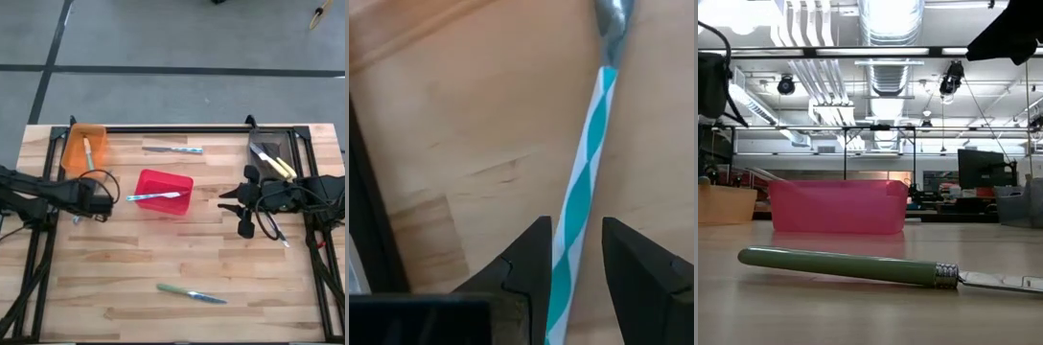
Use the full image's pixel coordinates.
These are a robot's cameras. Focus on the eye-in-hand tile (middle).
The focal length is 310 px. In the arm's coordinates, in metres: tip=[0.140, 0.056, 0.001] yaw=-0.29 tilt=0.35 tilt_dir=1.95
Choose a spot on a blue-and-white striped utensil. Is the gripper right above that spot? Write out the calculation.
Blue-and-white striped utensil: at (582, 192)
Where the gripper would land: (581, 222)
Gap right in the picture ≈ -0.001 m
Gap up in the picture ≈ 0.012 m
Picture right, in the arm's axes = (cos(yaw), sin(yaw)) = (cos(-0.29), sin(-0.29)) = (0.958, -0.286)
Picture up, in the arm's axes = (-sin(yaw), cos(yaw)) = (0.286, 0.958)
Move = gap right * picture right + gap up * picture up = -0.001 * (0.958, -0.286) + 0.012 * (0.286, 0.958) = (0.002, 0.012) m
Target = tip + move = (0.140, 0.056) + (0.002, 0.012) = (0.142, 0.068) m
Length of the move = sqrt(0.002^2 + 0.012^2) = 0.012 m
Lined up (within 0.02 m)? 0.012 < 0.02, so yes
